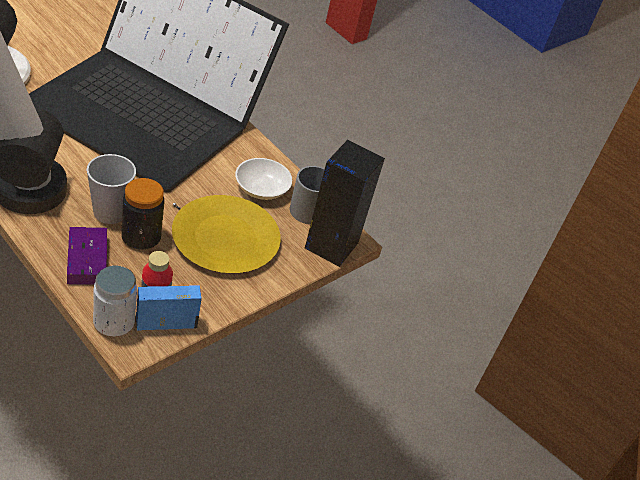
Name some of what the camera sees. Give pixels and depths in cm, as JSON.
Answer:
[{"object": "box", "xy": [343, 202], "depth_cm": 147.0}, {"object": "bowl", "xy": [263, 178], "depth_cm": 167.7}]

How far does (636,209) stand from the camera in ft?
5.77

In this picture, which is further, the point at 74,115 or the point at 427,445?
the point at 427,445

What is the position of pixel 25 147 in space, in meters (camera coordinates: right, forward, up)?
(-0.456, 1.419, 0.143)

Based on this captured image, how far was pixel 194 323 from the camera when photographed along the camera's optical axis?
1.40 metres

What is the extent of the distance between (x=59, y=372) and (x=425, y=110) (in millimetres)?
1575

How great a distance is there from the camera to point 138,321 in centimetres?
137.3

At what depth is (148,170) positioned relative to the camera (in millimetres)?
1623

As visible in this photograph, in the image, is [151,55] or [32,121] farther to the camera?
[151,55]

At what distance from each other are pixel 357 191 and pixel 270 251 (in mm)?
197

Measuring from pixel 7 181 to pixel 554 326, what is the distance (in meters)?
1.20

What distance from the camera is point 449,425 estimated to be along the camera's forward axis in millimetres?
2224

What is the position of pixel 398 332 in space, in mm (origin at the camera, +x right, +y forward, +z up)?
(206, 2401, -242)

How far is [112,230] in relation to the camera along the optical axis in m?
1.52

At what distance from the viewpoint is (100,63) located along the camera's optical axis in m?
1.81

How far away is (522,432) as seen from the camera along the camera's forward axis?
225.1 centimetres

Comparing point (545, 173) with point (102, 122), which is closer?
point (102, 122)

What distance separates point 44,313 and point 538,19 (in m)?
2.20
